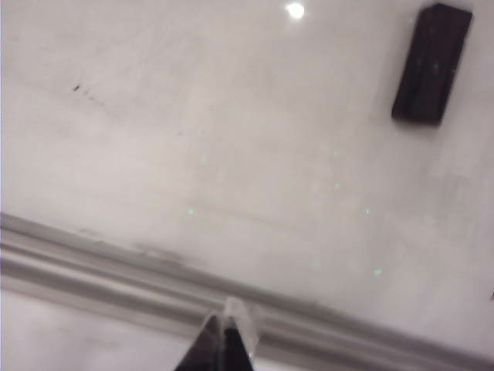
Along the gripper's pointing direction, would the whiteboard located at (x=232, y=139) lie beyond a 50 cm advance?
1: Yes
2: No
2: No
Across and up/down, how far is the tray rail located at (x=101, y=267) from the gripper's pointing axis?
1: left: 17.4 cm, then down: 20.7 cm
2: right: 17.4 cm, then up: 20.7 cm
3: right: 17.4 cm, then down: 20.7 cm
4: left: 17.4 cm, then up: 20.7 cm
1: left: 17.4 cm, then down: 20.7 cm
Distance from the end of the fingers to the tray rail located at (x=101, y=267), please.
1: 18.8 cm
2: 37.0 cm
2: 37.0 cm
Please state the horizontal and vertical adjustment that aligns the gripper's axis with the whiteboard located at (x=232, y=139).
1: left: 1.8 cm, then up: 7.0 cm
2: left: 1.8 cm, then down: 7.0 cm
2: left: 1.8 cm, then down: 7.0 cm
